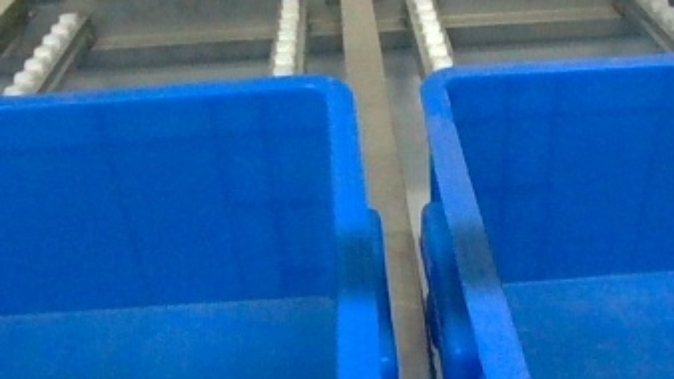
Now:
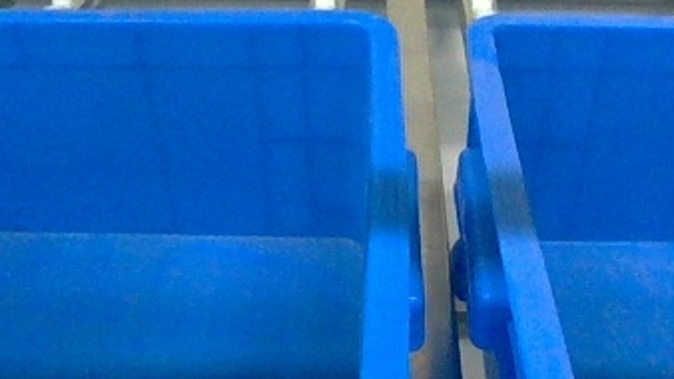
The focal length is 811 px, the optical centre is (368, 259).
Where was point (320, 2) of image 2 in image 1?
[278, 62]
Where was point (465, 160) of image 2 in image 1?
[428, 213]
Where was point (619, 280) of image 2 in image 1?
[593, 315]
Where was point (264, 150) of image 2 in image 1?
[231, 216]
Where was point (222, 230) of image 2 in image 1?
[196, 297]
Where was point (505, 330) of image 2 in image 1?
out of view
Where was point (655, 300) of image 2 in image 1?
[629, 332]
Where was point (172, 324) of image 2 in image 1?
out of view
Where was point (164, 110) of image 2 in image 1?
[129, 185]
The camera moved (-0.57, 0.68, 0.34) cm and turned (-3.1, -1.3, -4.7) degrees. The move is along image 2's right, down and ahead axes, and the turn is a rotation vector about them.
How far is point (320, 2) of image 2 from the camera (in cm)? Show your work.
In image 1: (278, 62)
Lens distortion: small
Corrected for the turn = (278, 62) rotated by (3.1, 1.3, 4.7) degrees = (314, 9)
Disparity in y = 9 - 2 = 7 px, too small to triangulate
Depth ≈ 80.8 cm
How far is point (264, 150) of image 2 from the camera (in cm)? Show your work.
In image 1: (231, 216)
Lens distortion: small
Corrected for the turn = (231, 216) rotated by (3.1, 1.3, 4.7) degrees = (255, 162)
Disparity in y = 162 - 150 = 12 px
Pixels from centre = 162 - 259 = -97 px
Depth = (focal length * move down - pixels from centre * move ahead) / disparity = (811 * 0.68 - (-97) * 0.34) / 12 = (551.48 - (-32.98)) / 12 = 584.46 / 12 = 48.7 cm
